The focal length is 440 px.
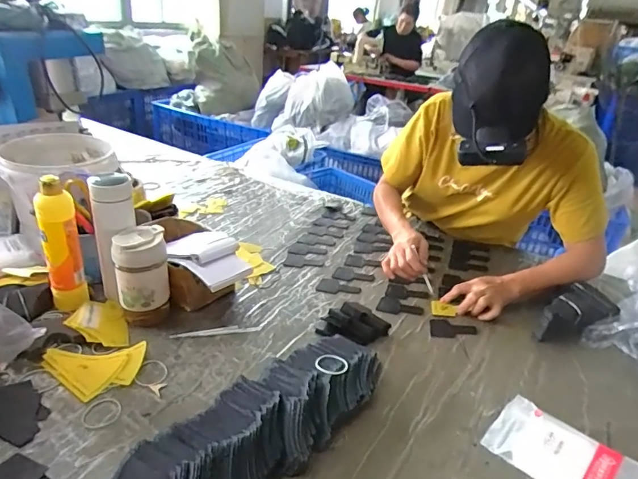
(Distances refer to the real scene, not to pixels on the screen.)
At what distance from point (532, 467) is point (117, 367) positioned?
574mm

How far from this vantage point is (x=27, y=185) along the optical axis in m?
0.783

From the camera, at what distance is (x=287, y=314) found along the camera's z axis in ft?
2.619

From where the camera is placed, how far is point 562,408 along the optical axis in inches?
25.46

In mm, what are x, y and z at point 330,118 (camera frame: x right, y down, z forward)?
(68, -713, 2562)

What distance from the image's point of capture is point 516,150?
26.46 inches

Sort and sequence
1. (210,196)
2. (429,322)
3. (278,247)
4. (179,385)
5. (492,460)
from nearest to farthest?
(492,460) → (179,385) → (429,322) → (278,247) → (210,196)

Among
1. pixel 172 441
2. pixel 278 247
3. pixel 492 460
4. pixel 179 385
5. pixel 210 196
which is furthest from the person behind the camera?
pixel 210 196

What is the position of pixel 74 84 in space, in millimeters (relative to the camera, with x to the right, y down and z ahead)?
(-564, -357, 1004)

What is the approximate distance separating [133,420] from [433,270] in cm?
65.7

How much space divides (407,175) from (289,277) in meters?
0.382

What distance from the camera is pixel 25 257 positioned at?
2.666 ft

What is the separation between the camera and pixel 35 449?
0.517 meters

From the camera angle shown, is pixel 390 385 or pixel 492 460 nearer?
pixel 492 460

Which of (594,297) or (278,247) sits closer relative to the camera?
(594,297)

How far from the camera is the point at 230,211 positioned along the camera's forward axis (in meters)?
1.133

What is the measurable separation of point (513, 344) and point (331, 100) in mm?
1941

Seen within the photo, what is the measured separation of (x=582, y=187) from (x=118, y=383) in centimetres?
89.9

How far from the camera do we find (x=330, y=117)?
256.0cm

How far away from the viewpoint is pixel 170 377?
2.103 ft

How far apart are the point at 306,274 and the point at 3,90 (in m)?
0.722

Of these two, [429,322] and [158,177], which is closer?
[429,322]

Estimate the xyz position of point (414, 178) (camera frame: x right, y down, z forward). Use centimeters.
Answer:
(22.9, -14.6, 104.2)
